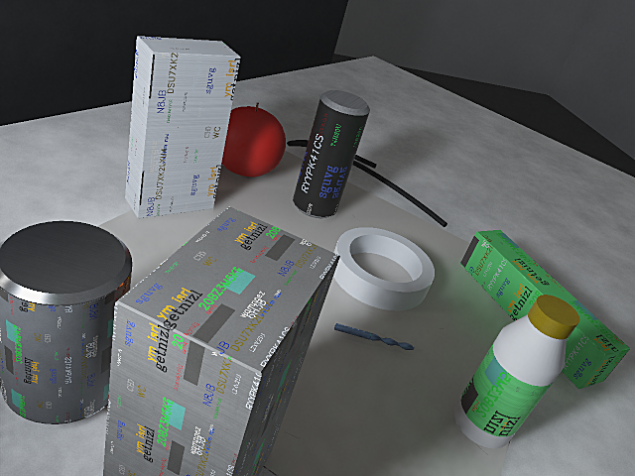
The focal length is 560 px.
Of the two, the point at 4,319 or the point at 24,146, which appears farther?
the point at 24,146

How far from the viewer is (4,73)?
70.3 cm

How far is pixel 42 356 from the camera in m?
0.311

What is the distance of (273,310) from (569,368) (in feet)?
1.260

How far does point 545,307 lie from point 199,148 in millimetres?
337

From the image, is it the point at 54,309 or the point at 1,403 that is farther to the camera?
the point at 1,403

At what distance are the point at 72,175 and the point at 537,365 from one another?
18.67 inches

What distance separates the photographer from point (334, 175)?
0.592 metres

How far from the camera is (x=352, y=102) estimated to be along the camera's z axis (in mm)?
568

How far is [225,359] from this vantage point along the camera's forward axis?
208 mm

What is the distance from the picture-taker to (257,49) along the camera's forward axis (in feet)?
3.536

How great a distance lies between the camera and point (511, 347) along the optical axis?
38.4cm

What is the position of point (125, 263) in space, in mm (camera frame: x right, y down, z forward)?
(-112, 15, 324)

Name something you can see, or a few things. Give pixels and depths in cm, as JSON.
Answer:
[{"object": "bottle", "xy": [516, 373], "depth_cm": 38.3}, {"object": "box", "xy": [522, 289], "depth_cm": 55.2}]

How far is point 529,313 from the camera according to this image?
38.2 cm

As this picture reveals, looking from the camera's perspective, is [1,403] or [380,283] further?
[380,283]

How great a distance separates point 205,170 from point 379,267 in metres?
0.203

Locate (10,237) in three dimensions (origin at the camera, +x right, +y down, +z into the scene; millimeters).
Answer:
(-175, 0, 316)
